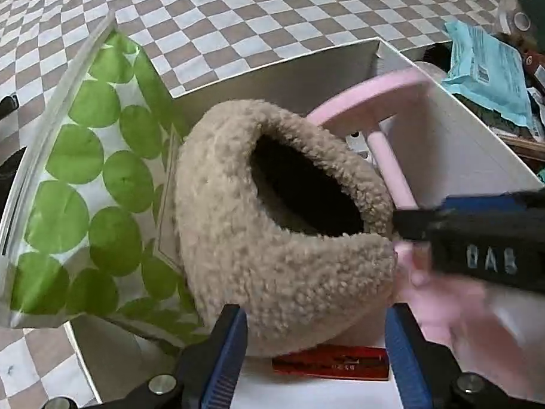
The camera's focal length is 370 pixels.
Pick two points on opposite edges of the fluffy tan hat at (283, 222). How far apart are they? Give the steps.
Physical span: about 12.4 cm
Endpoints: (276, 106), (291, 351)
Span in pixels = sqrt((291 - 276)^2 + (351 - 106)^2) = 245 px
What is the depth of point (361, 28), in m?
0.457
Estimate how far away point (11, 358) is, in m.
0.196
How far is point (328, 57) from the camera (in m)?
0.244
